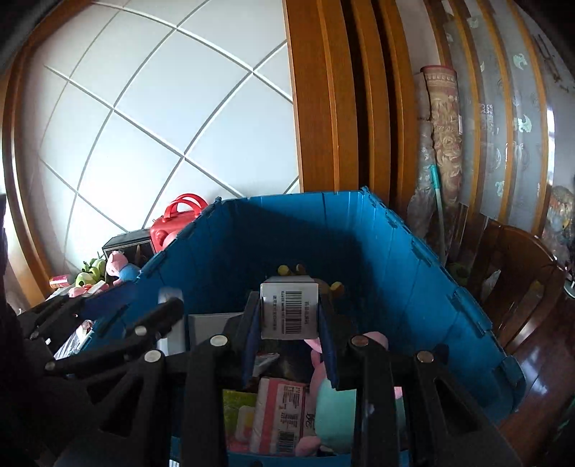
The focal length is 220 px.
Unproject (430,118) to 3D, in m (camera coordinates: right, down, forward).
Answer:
(0.653, -0.574, 0.732)

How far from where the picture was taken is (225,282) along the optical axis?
51.4 cm

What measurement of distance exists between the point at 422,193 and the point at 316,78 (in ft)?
2.106

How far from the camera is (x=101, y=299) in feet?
0.391

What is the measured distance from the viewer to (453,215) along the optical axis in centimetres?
87.5

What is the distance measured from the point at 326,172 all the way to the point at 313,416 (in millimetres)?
738

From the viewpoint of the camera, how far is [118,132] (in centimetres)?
62.0

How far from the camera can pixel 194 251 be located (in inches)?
15.67

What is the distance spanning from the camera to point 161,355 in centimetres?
6.5

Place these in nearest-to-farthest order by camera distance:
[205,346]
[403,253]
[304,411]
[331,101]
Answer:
1. [205,346]
2. [304,411]
3. [403,253]
4. [331,101]

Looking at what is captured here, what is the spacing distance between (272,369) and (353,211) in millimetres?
434

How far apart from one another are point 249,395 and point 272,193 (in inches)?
29.30

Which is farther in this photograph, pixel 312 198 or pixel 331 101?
pixel 331 101

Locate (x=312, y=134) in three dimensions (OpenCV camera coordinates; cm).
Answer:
(8.7, -37.9, 69.8)

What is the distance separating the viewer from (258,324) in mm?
106

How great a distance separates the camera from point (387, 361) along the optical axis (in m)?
0.063

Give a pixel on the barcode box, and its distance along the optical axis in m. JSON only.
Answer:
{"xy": [289, 310], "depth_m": 0.111}

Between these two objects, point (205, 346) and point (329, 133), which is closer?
point (205, 346)
